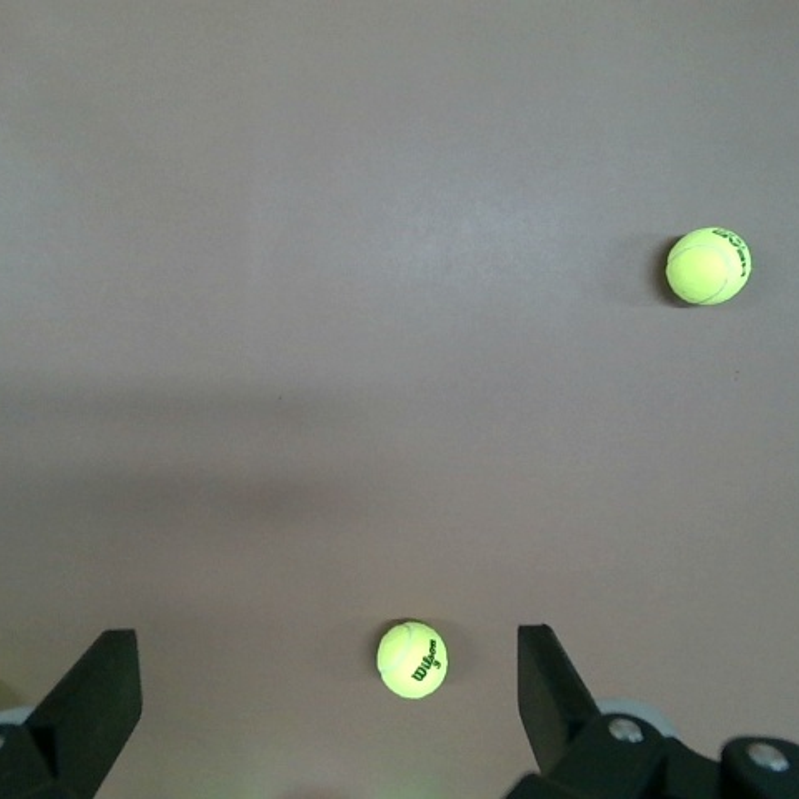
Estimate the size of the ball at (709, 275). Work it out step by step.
Actual span ≈ 6.4 cm
Opposite edges: (709, 228), (709, 303)
Span in pixels = 303 - 228 = 75 px
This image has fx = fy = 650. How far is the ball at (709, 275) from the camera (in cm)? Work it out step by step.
Depth = focal length × actual span / span in pixels = 650 × 6.4 / 75 = 55.5 cm
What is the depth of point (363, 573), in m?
0.645
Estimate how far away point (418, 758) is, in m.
0.681
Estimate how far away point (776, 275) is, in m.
0.603
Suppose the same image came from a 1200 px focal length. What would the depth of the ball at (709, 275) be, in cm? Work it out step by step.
Depth = focal length × actual span / span in pixels = 1200 × 6.4 / 75 = 102.4 cm
